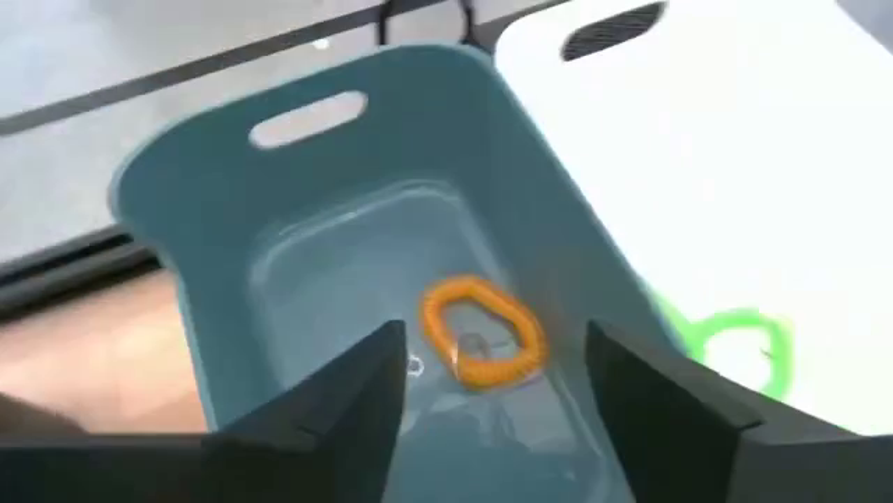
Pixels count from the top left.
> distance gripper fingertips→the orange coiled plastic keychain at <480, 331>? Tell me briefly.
Roughly 9.4 cm.
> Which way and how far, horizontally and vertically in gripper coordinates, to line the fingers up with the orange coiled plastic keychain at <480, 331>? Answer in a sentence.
Move 0.3 cm to the right and 4.5 cm down.
